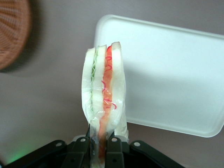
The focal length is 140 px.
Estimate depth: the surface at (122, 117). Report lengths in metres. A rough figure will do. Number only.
0.14
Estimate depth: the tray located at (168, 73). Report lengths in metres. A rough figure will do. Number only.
0.34
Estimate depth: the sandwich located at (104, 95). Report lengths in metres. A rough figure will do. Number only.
0.14
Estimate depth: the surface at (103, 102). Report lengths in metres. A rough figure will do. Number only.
0.14
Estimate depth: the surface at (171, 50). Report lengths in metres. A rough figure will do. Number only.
0.33
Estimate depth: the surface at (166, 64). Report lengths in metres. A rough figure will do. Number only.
0.34
